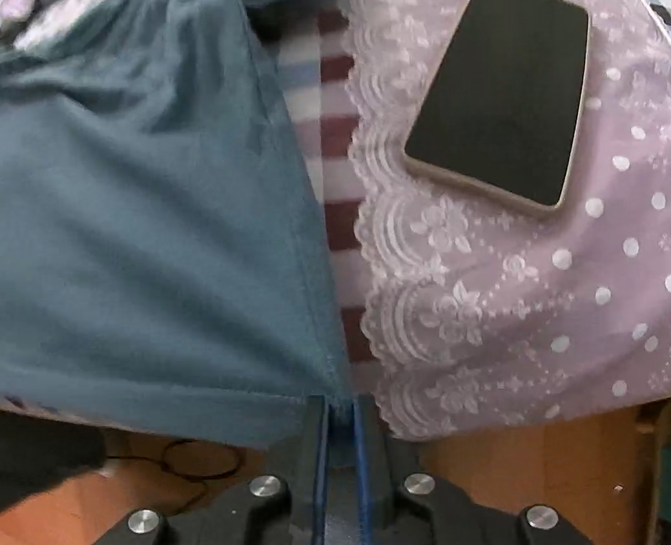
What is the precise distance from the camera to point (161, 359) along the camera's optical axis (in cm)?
16.3

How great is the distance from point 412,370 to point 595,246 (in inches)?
4.00

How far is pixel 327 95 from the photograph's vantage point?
0.646ft

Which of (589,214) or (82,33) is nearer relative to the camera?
(589,214)

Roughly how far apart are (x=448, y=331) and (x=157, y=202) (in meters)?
0.16

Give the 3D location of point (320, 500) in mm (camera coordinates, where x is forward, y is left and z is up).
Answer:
(74, 3, -47)

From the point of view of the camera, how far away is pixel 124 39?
9.77 inches

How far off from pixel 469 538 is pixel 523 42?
231mm

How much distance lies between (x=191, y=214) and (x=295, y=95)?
0.277 feet

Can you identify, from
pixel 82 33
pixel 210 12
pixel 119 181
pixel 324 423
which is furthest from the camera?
pixel 82 33

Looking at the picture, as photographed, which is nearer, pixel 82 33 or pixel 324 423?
pixel 324 423

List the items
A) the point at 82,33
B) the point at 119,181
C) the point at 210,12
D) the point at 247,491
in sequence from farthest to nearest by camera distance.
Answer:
the point at 82,33 → the point at 119,181 → the point at 210,12 → the point at 247,491

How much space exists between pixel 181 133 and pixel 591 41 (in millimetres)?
248

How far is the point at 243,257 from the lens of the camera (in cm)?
17.1

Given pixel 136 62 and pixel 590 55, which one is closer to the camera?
pixel 590 55

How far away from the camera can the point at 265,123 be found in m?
0.19

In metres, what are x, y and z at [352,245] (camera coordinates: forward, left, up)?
(0.175, -0.008, 0.012)

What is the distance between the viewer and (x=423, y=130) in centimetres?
17.6

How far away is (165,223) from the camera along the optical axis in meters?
0.19

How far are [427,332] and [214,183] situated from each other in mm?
122

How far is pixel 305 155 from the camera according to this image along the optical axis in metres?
0.19

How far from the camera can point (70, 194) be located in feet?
0.70

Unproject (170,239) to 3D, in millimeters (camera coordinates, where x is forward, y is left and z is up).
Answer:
(183, 81, 17)
